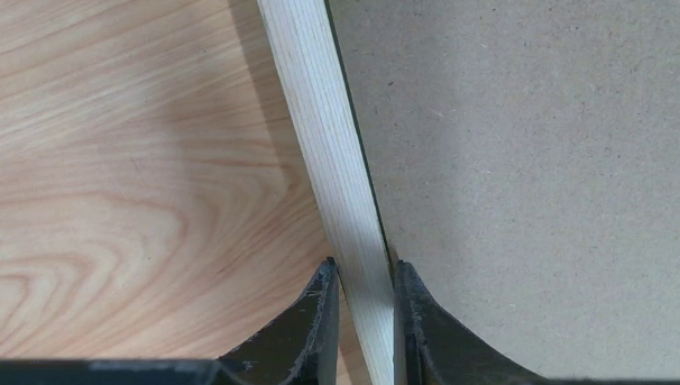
### Measured from the camera, is pixel column 532, row 301 farther than pixel column 62, row 43?
Options: No | Yes
Yes

### How far is pixel column 585, row 153 from where the picture was taken?
Options: 14.9cm | 9.4cm
14.9cm

### Along the viewing direction, how far away is pixel column 588, row 66?
Options: 23.9cm | 14.0cm | 8.2cm
14.0cm

### I need to know: is pixel column 605, row 126 over 7.5cm from the camera?
Options: Yes | No
Yes

